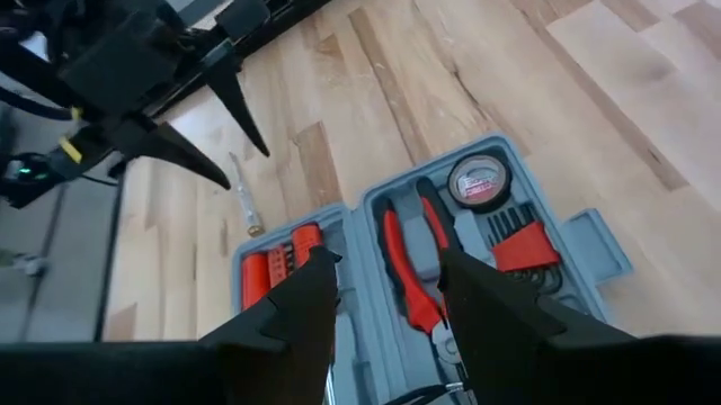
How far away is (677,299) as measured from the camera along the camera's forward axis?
0.199m

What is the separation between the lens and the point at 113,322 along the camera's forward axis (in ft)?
1.318

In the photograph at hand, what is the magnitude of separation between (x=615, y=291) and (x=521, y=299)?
0.607 ft

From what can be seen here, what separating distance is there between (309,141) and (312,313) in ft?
1.062

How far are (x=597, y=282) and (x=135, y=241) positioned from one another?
472 millimetres

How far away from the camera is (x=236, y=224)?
1.246 ft

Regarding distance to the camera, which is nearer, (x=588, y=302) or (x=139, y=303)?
(x=588, y=302)

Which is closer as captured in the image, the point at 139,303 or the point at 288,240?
the point at 288,240

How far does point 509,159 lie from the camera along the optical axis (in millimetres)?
255

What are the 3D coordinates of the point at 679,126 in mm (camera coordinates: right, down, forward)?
(206, -50, 234)

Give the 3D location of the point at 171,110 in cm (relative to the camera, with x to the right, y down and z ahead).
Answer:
(-27.8, -13.8, 54.5)

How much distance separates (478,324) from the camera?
0.083 m

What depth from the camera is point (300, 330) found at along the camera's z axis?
6.5 centimetres

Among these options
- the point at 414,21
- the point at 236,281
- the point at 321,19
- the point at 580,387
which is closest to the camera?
the point at 580,387

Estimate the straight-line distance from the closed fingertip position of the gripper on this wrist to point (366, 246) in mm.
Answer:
162

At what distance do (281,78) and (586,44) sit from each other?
1.061ft

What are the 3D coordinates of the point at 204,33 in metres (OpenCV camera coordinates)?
(-0.109, -0.120, 0.257)

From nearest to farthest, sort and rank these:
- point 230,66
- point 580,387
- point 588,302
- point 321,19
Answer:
point 580,387
point 588,302
point 230,66
point 321,19

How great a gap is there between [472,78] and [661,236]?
0.187 metres

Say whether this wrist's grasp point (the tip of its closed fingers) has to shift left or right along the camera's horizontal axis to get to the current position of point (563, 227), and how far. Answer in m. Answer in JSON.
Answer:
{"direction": "right", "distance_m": 0.111}

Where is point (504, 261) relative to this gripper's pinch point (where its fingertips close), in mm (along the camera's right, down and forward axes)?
(82, 18, 124)

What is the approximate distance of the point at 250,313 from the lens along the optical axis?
2.62 inches

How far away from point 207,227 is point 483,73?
316mm

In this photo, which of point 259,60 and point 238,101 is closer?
point 238,101

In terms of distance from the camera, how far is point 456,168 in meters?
0.272

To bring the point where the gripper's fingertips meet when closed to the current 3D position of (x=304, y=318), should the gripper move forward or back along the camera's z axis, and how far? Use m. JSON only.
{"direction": "back", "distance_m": 0.041}

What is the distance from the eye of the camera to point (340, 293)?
0.913ft
